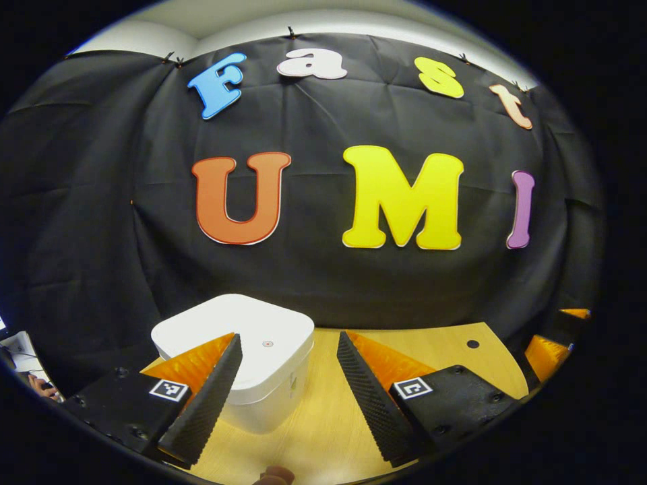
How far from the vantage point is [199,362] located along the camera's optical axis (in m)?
0.08

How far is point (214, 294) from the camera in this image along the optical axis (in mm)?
595

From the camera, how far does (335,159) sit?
0.52m

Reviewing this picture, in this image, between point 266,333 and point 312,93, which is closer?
point 266,333

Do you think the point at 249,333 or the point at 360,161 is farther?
the point at 360,161

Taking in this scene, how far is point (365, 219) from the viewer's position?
1.721 feet

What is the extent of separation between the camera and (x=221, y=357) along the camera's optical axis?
95mm

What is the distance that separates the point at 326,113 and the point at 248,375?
25.88 inches

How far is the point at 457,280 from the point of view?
21.60 inches

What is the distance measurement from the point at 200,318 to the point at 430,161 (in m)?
0.65

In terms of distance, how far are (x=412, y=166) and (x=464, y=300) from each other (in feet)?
1.60

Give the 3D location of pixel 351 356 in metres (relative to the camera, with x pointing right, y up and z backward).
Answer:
(0.019, -0.076, -0.110)

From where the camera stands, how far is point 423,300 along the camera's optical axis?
57.4 cm

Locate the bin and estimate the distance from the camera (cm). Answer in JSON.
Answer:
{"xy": [247, 364], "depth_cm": 19.0}

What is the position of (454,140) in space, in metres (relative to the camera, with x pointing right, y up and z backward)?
(0.401, 0.338, -0.483)

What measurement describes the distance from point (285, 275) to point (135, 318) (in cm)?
63.3

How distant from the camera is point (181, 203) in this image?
21.48 inches

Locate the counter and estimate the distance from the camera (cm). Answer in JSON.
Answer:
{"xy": [436, 350], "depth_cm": 53.0}

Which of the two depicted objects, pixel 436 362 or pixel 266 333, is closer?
pixel 266 333
